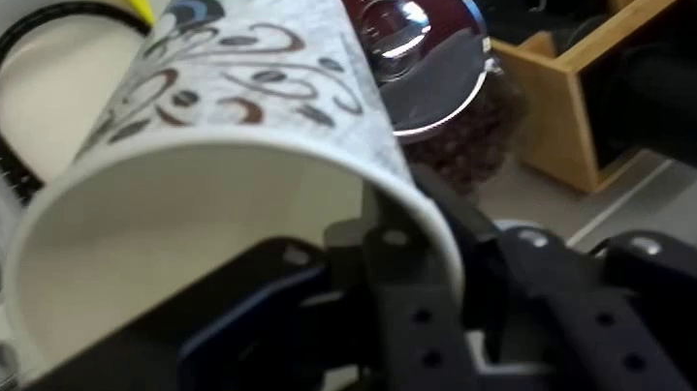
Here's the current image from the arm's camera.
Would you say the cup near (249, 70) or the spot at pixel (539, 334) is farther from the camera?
Looks like the cup near (249, 70).
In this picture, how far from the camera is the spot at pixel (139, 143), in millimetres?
Roughly 117 mm.
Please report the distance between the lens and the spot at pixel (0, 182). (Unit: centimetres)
Its depth is about 47.8 cm.
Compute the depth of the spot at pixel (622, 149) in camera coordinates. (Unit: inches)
22.5 in or so.
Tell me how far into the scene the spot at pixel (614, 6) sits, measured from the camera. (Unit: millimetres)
It's roughly 568 mm from the lens.
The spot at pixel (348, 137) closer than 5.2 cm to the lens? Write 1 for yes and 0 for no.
0
